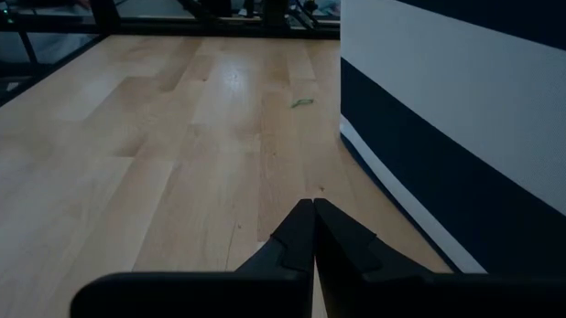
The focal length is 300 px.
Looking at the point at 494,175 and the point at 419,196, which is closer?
the point at 494,175

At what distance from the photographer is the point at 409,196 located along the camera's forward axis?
24.7 cm

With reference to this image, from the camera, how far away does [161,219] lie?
0.245m

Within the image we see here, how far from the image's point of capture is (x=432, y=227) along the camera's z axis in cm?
22.7

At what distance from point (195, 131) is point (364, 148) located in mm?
196

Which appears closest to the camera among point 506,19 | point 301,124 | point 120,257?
point 506,19

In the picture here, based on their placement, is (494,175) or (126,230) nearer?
(494,175)

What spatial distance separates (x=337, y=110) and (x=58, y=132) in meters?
0.345

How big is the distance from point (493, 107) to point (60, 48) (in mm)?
691

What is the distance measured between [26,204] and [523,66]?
35.8 centimetres

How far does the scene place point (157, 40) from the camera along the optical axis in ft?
2.055

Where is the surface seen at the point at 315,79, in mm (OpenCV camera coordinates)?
(54, -134, 498)

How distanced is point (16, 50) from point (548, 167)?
755 millimetres

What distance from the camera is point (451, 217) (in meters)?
0.205

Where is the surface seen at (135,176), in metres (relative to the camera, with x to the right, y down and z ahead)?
(-0.143, 0.017, 0.285)

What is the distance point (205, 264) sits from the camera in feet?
0.703

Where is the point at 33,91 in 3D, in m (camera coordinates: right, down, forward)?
(-0.352, -0.095, 0.414)

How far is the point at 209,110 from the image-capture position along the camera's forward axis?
39.7 cm

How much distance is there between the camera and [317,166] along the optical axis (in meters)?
0.313

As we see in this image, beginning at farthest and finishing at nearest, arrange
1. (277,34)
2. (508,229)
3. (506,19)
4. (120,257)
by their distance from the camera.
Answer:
(277,34) → (120,257) → (508,229) → (506,19)

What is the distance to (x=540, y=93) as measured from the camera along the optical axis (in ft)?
0.424

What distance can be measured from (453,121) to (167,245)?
21.7cm

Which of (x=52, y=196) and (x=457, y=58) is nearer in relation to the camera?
(x=457, y=58)
